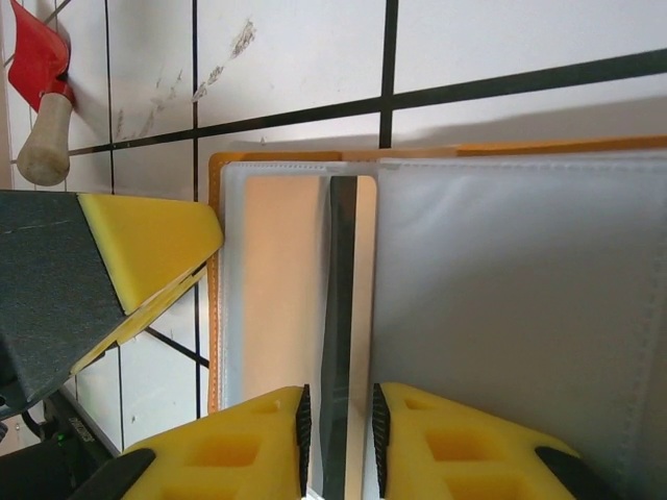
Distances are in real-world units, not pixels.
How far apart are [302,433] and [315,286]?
1.53 inches

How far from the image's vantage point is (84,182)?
281mm

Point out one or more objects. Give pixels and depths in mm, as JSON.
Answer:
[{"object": "dark credit card", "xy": [339, 281], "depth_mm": 106}, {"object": "card holder", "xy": [500, 313], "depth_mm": 85}]

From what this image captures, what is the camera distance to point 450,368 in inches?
3.68

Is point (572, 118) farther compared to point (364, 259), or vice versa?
point (364, 259)

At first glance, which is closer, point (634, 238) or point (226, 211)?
point (634, 238)

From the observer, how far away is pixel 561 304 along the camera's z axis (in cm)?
7.7

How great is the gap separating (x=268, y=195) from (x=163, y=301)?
0.064 meters

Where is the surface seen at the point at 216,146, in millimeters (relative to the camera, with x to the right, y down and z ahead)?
(-47, -43, 164)

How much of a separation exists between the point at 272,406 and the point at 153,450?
0.023 metres

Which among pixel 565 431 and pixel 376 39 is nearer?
pixel 565 431

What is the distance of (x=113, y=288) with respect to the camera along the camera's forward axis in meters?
0.114

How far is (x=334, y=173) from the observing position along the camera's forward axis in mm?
107

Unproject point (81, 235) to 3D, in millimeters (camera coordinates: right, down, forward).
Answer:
(-69, -5, 112)

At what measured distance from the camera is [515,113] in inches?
3.35

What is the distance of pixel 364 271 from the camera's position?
10.3 centimetres

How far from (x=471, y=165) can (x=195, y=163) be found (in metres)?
0.127

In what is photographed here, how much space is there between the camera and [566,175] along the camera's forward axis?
0.243 ft
